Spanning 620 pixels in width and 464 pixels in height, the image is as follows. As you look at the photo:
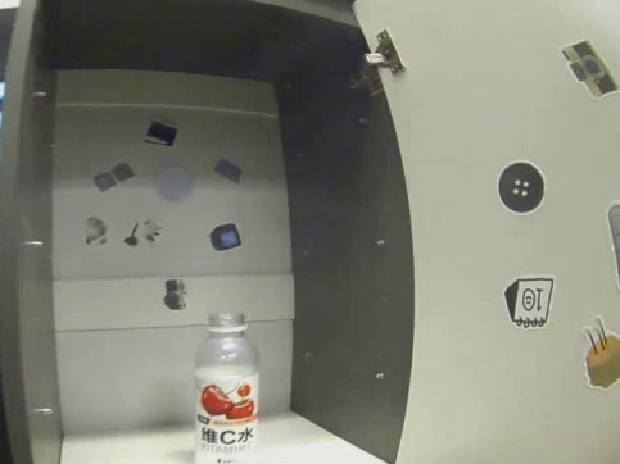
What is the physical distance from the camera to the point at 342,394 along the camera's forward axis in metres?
0.49

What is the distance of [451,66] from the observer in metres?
0.33

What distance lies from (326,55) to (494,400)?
0.49 m

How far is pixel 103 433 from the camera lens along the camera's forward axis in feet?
1.46

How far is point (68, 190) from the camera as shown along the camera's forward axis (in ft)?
1.61

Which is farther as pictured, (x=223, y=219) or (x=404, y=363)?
(x=223, y=219)

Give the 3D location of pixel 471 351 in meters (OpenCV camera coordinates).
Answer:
(0.144, 0.101, 0.317)

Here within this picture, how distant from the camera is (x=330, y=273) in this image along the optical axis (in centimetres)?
54.7

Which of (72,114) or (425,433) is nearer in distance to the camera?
(425,433)

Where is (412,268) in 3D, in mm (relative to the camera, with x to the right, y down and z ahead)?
(105, 37, 408)

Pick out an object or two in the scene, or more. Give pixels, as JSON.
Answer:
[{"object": "cabinet door", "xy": [542, 250]}, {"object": "water bottle", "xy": [226, 399]}]

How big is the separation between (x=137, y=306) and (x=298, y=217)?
27.7 centimetres

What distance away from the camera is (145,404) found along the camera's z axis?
0.49m

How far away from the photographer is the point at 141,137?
56.3 centimetres

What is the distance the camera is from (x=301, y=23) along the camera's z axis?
44.6 centimetres

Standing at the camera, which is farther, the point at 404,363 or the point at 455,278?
the point at 404,363

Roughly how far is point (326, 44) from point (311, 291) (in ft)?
1.28

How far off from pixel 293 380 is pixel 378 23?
0.56 meters
